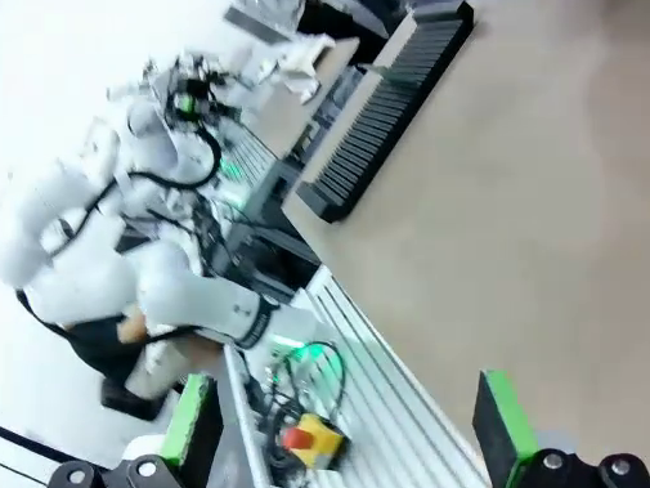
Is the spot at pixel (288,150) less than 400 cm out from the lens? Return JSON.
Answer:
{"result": true}
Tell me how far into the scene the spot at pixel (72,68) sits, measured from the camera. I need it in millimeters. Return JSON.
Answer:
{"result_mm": 4296}
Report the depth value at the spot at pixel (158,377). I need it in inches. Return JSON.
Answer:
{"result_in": 93.3}
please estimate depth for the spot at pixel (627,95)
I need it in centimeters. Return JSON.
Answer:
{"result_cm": 41.8}
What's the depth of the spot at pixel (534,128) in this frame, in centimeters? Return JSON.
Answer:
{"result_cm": 53.0}
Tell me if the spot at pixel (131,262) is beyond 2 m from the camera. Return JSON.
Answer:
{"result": false}
